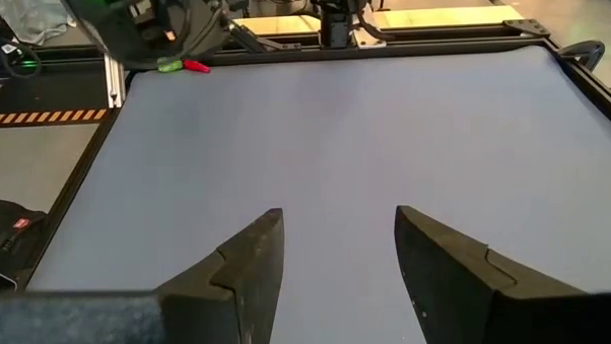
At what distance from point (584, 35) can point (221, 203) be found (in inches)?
119.17

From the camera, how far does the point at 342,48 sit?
58.0 centimetres

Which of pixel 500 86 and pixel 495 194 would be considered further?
pixel 500 86

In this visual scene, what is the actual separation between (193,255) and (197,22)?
256 millimetres

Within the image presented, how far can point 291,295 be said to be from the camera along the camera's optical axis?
1.035 feet

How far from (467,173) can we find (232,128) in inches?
12.52

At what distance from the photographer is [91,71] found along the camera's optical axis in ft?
1.931

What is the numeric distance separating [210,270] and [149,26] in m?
0.376

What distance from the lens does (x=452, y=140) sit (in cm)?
44.2

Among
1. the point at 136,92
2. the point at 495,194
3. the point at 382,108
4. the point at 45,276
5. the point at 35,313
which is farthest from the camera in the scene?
the point at 136,92

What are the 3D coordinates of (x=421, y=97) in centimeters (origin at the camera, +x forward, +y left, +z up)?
(50.4, -17.8, 11.4)

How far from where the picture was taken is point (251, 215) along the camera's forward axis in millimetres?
376

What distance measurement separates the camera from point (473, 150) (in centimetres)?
43.0

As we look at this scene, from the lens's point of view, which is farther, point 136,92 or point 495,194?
point 136,92

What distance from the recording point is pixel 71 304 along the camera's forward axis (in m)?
0.036

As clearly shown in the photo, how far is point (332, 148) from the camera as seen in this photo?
0.440 metres

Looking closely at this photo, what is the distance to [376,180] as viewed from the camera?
403 millimetres

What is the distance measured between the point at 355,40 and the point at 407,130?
225 mm

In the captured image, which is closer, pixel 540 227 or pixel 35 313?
pixel 35 313

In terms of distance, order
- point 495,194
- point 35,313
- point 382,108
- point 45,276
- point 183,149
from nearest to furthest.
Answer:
point 35,313 → point 45,276 → point 495,194 → point 183,149 → point 382,108

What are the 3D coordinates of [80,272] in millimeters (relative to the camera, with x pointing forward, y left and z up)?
(337, 233, -104)

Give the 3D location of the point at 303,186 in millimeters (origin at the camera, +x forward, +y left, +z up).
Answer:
(400, 2, -17)

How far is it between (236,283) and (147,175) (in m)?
0.408
